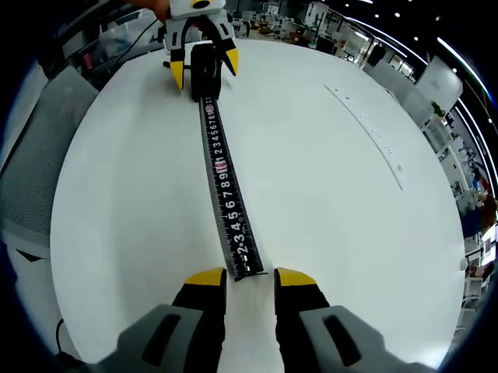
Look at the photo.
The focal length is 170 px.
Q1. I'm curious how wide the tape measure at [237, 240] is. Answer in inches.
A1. 1.0 in

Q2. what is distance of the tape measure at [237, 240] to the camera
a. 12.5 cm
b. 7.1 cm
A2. a

